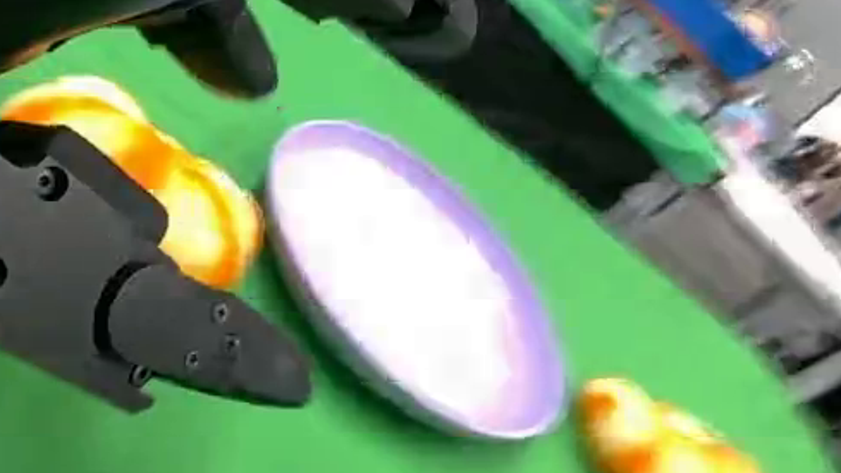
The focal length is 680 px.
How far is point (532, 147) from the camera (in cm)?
111.6
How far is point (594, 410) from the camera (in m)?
0.368
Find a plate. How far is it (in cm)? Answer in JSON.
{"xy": [411, 298], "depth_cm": 35.6}
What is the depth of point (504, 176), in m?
0.605
